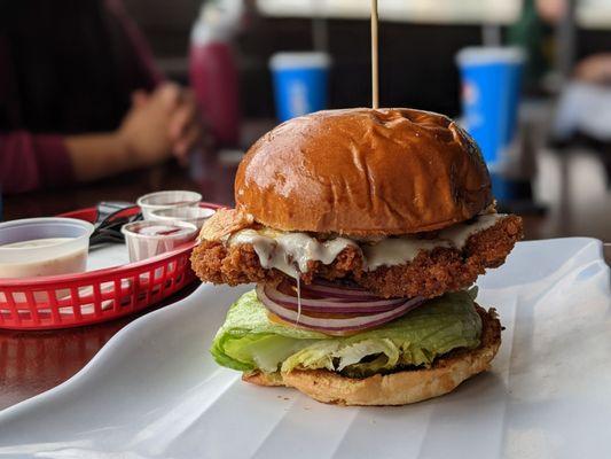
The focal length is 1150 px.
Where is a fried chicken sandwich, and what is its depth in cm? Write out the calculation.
Pixel: (359, 258)
Edge pixels: (267, 384), (453, 123)
Size in pixels = sqrt((453 - 267)^2 + (384 - 123)^2) = 320 px
Actual size: about 13.9 cm
Depth = focal length * actual size / size in pixels = 1150 * 13.9 / 320 = 50.0 cm
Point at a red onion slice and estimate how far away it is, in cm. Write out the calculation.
Pixel: (342, 321)
Edge pixels: (269, 310), (421, 302)
Size in pixels = sqrt((421 - 269)^2 + (310 - 302)^2) = 152 px
Actual size: about 6.6 cm
Depth = focal length * actual size / size in pixels = 1150 * 6.6 / 152 = 49.9 cm
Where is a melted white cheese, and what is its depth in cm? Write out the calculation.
Pixel: (373, 253)
Edge pixels: (230, 243), (503, 216)
Size in pixels = sqrt((503 - 230)^2 + (243 - 216)^2) = 274 px
Actual size: about 11.7 cm
Depth = focal length * actual size / size in pixels = 1150 * 11.7 / 274 = 49.1 cm
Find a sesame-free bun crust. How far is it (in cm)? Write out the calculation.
Pixel: (363, 174)
Edge pixels: (237, 177), (487, 172)
Size in pixels = sqrt((487 - 237)^2 + (177 - 172)^2) = 250 px
Actual size: about 10.7 cm
Depth = focal length * actual size / size in pixels = 1150 * 10.7 / 250 = 49.2 cm
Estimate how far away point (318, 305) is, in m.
0.50
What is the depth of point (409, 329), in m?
0.50
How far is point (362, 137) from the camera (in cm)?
49.3
